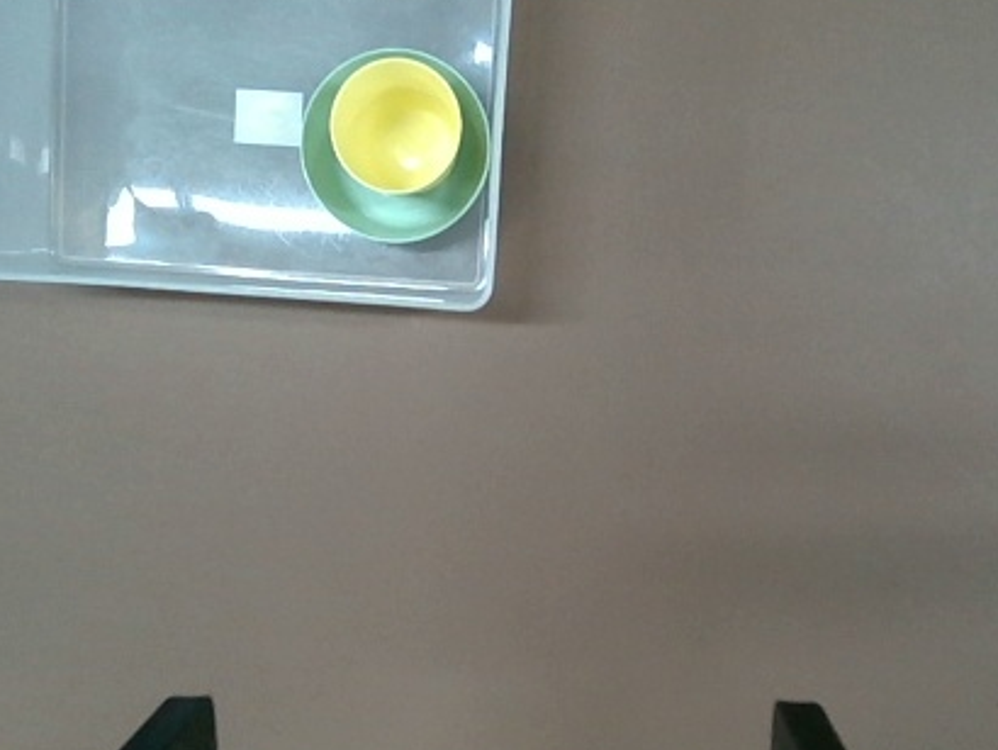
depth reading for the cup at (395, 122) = 56cm.
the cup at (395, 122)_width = 8cm.
